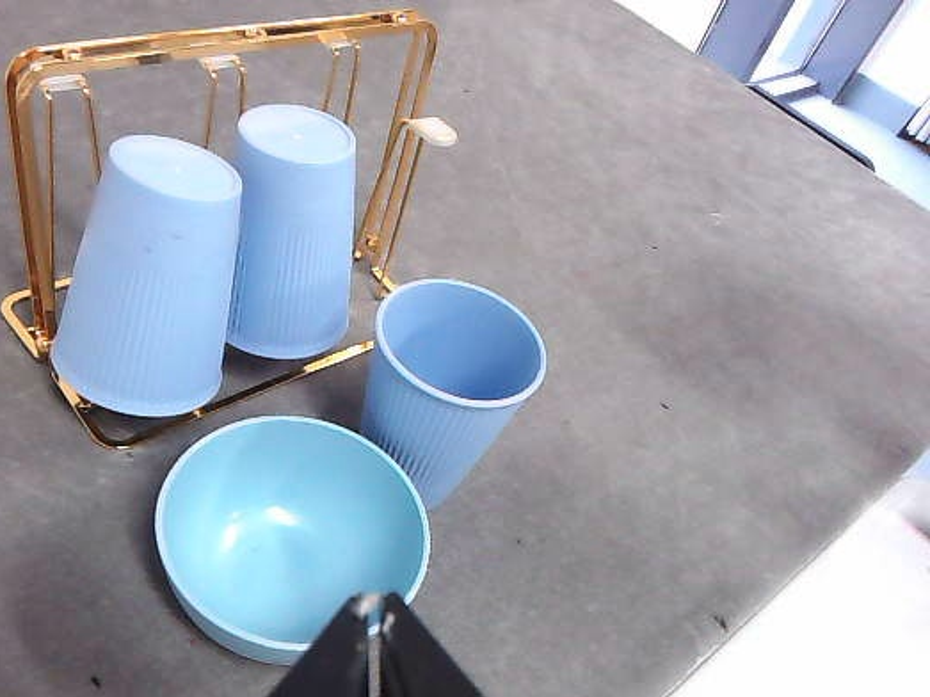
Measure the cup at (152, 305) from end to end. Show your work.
Real span ≈ 12.4 cm
Edges: (124, 411), (195, 147)
Apparent span = √((195 - 124)² + (411 - 147)²) = 273 px
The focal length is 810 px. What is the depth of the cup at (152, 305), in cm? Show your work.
Distance from the camera = focal length × real span / apparent span = 810 × 12.4 / 273 = 36.8 cm
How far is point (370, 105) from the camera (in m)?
0.713
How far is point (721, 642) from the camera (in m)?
0.433
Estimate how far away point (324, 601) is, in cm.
38.3
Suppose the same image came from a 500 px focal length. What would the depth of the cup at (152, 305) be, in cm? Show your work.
Distance from the camera = focal length × real span / apparent span = 500 × 12.4 / 273 = 22.7 cm
